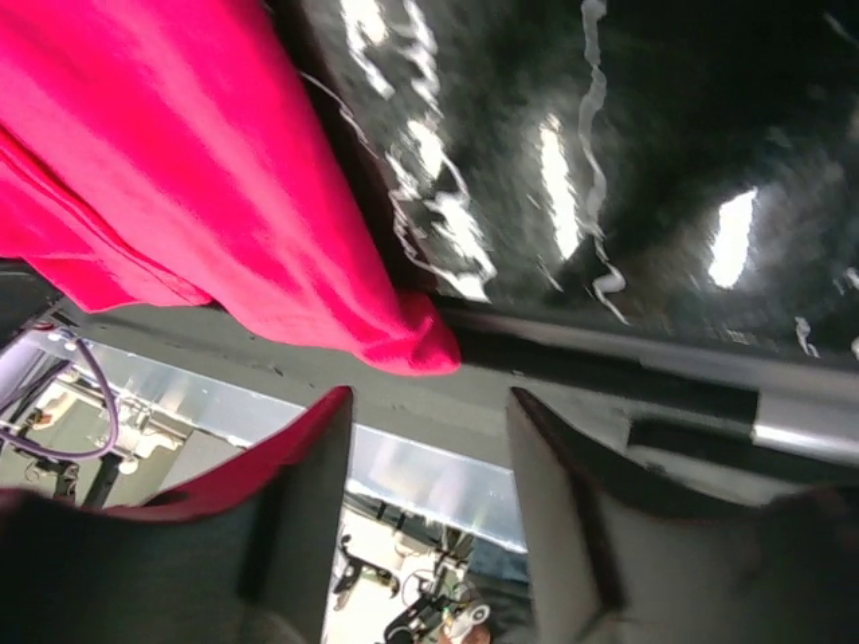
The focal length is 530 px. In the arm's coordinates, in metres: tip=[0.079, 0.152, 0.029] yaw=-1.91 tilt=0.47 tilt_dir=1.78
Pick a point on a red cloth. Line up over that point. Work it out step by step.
Red cloth: at (171, 177)
Spot straight below the gripper: (467, 310)
Offset right in the image: about -0.069 m
Offset up in the image: about 0.049 m
Image right, in the arm's axes = (cos(yaw), sin(yaw)) = (cos(-1.91), sin(-1.91)) = (-0.333, -0.943)
Image up, in the arm's axes = (-sin(yaw), cos(yaw)) = (0.943, -0.333)
Move = offset right * image right + offset up * image up = -0.069 * (-0.333, -0.943) + 0.049 * (0.943, -0.333) = (0.069, 0.049) m
New position = tip + move = (0.079, 0.152) + (0.069, 0.049) = (0.148, 0.201) m
Distance to move = sqrt(0.069^2 + 0.049^2) = 0.085 m
Already lined up (within 0.02 m)? 0.085 >= 0.02, so no
